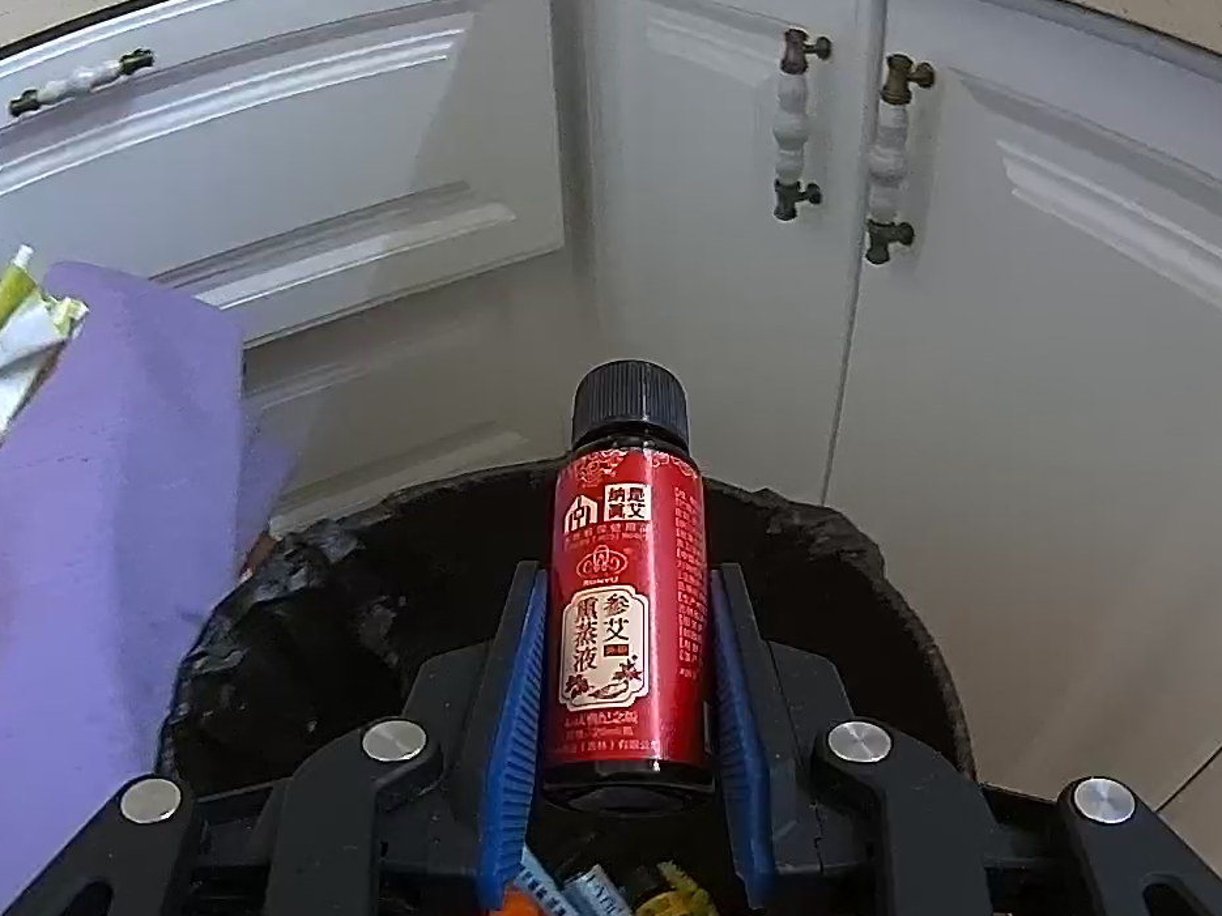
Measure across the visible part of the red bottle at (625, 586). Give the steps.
Physical size ≈ 2.2 cm
Opposite edges: (550, 588), (705, 584)
Apparent size = √((705 − 550)² + (588 − 584)²) = 155 px
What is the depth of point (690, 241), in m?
0.627
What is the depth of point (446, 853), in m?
0.065
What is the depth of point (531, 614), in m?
0.104
